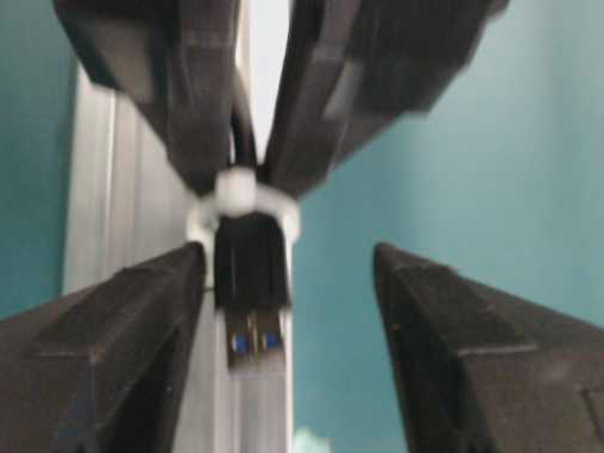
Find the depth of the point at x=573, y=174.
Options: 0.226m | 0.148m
0.226m
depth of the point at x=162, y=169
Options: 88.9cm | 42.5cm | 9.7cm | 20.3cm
20.3cm
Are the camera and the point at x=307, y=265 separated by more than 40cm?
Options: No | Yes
No
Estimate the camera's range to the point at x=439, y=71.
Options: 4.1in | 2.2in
4.1in
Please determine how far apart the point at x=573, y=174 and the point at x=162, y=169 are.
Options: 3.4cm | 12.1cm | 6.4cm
12.1cm
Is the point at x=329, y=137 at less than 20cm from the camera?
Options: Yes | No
Yes
